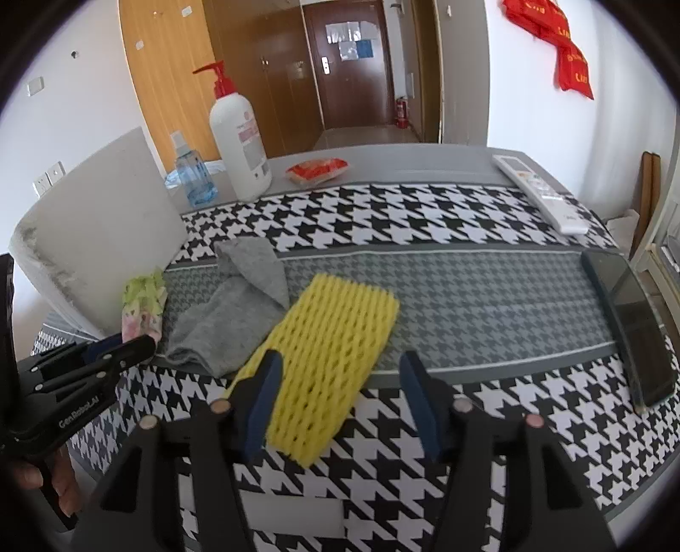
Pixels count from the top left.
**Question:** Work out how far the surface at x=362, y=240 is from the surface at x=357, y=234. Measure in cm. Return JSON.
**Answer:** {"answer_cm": 1.0}

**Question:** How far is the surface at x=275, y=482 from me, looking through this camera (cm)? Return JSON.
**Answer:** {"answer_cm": 10.8}

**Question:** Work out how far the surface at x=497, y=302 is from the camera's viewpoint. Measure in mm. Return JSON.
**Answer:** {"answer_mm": 164}

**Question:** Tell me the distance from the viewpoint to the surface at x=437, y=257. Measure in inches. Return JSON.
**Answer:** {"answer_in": 7.9}

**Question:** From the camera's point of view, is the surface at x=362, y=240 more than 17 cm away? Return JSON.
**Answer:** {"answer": true}

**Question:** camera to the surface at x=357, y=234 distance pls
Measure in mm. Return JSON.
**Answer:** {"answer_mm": 234}

